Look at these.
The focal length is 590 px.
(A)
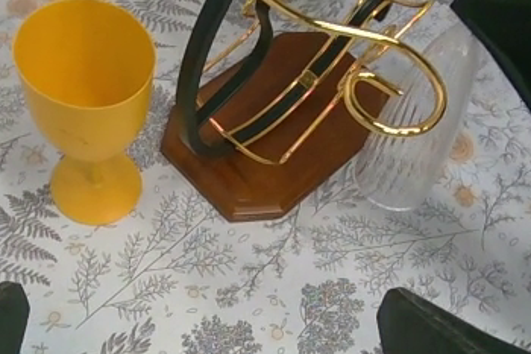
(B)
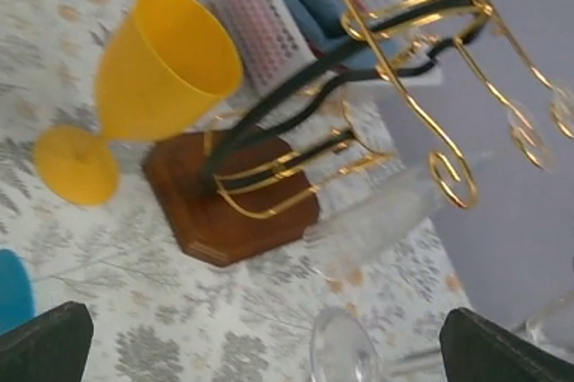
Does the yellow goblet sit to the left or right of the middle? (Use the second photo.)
Left.

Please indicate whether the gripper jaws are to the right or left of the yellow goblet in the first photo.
Right.

